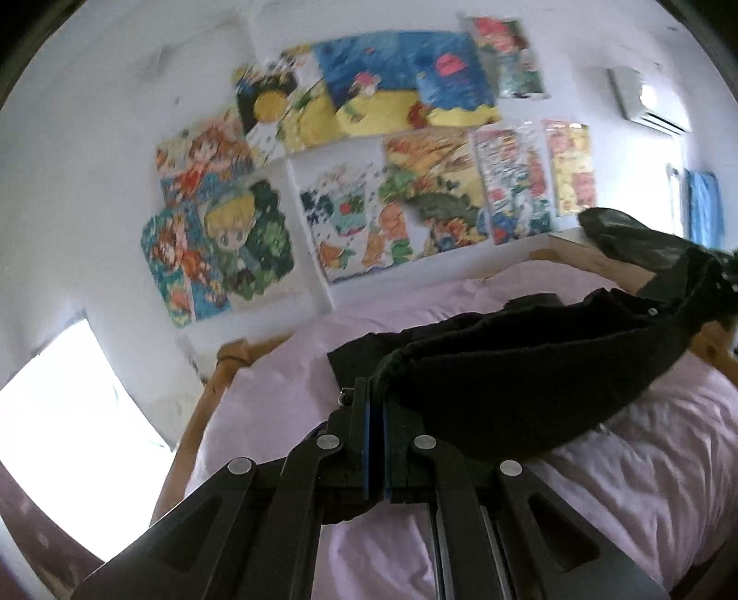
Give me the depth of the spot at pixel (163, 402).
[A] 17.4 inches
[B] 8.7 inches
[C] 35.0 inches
C
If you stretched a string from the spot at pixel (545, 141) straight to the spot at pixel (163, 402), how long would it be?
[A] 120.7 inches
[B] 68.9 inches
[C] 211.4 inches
B
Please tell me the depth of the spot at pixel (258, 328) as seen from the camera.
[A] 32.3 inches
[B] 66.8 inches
A
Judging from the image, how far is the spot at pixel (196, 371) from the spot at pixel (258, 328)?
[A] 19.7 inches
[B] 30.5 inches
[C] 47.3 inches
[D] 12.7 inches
D
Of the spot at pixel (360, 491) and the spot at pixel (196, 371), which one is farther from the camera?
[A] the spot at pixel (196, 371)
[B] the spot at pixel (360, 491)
A
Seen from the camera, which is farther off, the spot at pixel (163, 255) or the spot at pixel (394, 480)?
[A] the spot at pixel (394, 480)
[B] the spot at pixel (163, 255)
B
